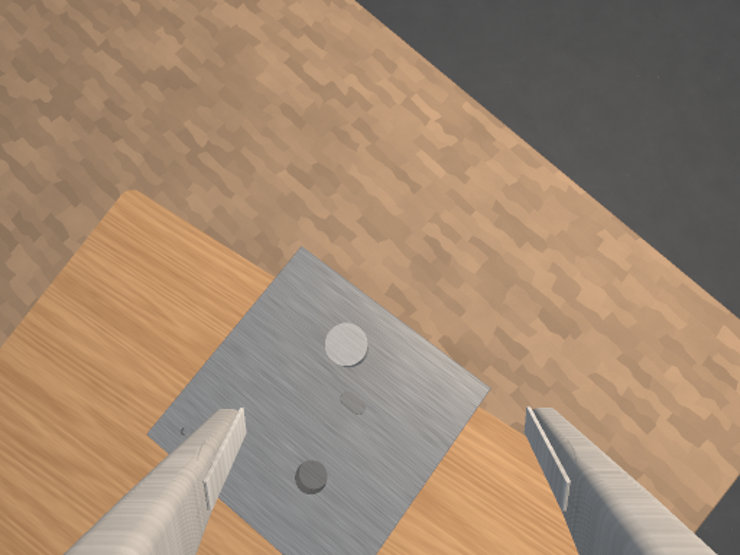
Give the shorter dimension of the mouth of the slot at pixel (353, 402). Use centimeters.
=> 0.9
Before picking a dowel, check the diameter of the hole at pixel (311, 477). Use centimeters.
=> 2.0
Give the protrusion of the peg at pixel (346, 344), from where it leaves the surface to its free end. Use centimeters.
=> 3.1
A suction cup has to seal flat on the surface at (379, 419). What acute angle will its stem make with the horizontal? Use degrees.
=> 90
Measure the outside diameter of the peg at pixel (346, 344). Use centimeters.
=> 2.5
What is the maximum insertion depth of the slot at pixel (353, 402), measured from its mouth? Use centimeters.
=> 0.4
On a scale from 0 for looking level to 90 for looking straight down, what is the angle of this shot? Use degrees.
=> 77
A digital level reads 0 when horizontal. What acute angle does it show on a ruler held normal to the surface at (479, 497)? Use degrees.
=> 90
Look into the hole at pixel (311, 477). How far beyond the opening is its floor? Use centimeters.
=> 1.5
